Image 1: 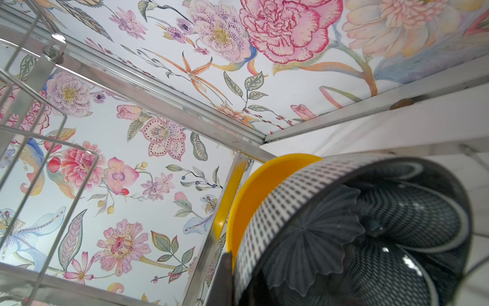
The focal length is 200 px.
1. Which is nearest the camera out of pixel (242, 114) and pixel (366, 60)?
pixel (366, 60)
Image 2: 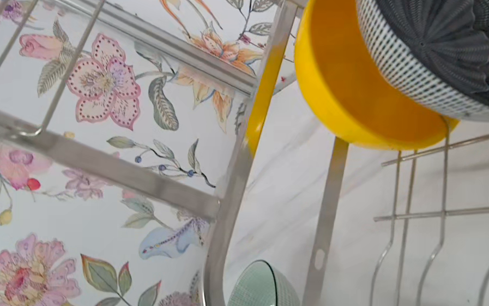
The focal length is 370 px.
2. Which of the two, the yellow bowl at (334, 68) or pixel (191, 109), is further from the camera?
pixel (191, 109)
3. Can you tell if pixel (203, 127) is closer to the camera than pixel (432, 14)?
no
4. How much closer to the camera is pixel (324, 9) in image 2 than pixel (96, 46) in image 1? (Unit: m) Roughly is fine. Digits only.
0.36
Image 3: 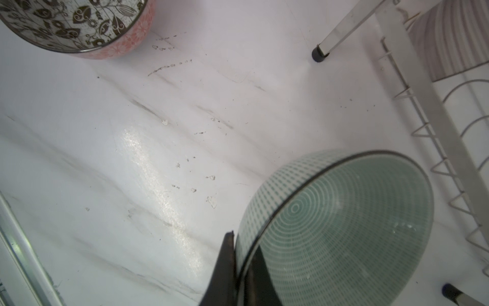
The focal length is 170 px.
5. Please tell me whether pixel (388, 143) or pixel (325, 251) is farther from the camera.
pixel (388, 143)
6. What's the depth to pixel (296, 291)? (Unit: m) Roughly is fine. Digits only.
0.11
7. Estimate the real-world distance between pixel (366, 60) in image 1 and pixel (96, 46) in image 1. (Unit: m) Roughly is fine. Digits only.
0.68
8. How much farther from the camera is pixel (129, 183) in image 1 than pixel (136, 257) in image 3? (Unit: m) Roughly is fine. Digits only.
0.43
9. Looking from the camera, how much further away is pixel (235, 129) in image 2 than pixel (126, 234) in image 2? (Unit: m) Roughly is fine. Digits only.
0.10
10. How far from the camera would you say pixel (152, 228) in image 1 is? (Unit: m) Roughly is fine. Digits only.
0.63
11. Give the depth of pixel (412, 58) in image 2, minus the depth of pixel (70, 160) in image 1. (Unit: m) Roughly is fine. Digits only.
-0.43
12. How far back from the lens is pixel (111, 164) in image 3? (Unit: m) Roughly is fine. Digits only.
0.18
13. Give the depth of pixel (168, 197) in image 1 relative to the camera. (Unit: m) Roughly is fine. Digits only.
0.65
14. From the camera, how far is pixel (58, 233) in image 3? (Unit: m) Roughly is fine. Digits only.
0.18
